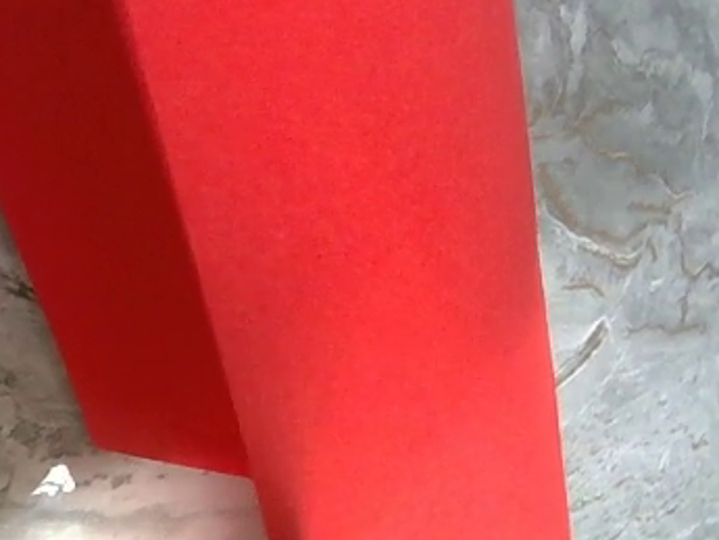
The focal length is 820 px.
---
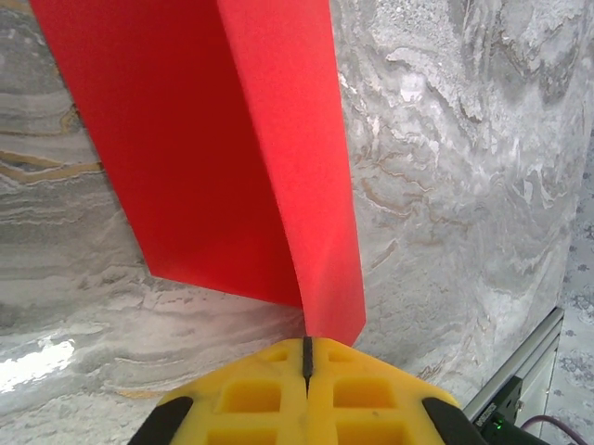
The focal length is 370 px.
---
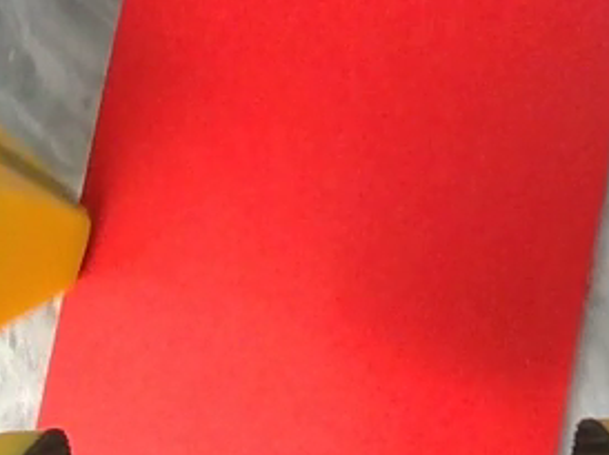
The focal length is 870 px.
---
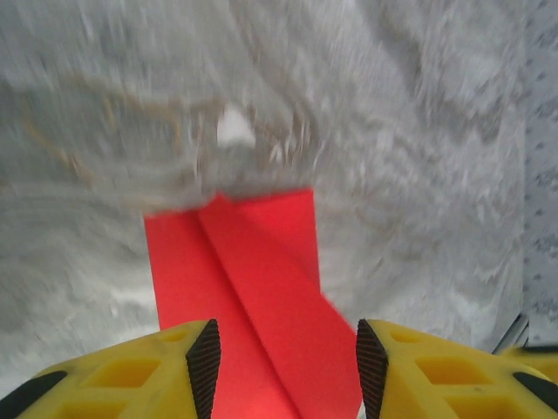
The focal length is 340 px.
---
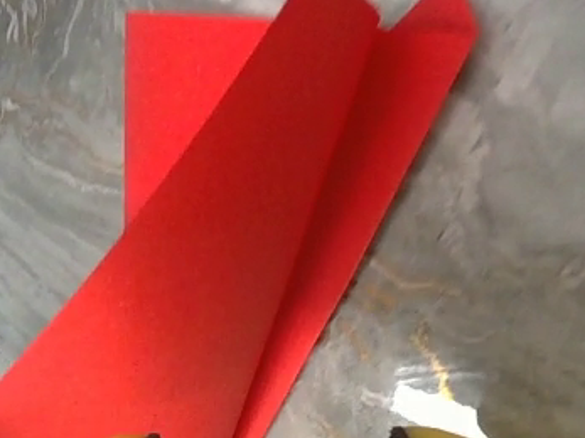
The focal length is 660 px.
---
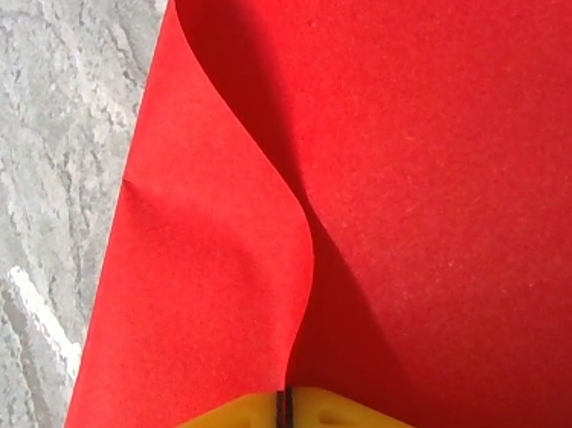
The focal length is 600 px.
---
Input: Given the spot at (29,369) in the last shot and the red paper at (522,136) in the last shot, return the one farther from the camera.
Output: spot at (29,369) in the last shot
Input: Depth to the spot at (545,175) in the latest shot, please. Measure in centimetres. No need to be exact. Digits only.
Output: 8
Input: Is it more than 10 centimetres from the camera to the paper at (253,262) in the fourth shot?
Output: yes
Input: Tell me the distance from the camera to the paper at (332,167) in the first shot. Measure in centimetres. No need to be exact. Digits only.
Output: 9
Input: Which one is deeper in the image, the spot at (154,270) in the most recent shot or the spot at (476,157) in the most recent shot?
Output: spot at (154,270) in the most recent shot
